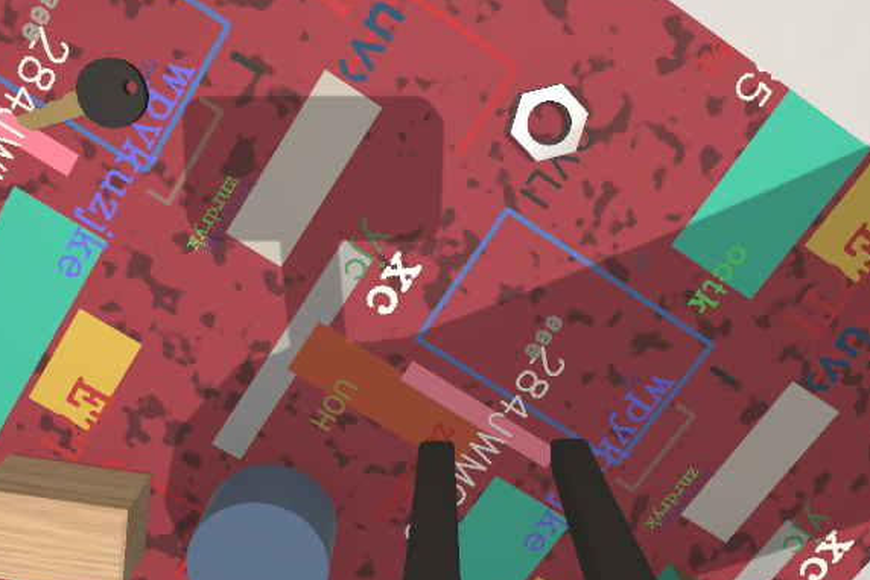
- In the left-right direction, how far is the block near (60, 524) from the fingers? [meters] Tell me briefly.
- Laterally, the block near (60, 524) lies away from the gripper tips by 0.126 meters left.
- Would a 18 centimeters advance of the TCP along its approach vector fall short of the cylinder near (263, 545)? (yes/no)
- no
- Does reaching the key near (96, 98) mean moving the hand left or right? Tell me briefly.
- Horizontally, the key near (96, 98) is offset from the gripper to the left.
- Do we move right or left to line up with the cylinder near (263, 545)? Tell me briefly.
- To reach the cylinder near (263, 545), the hand has to go left.
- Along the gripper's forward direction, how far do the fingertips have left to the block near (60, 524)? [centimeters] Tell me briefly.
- The along-axis distance from the fingertips to the block near (60, 524) works out to 7.7 centimeters.
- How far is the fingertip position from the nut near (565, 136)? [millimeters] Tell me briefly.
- Straight-line range from the fingertips to the nut near (565, 136): 108 millimeters.
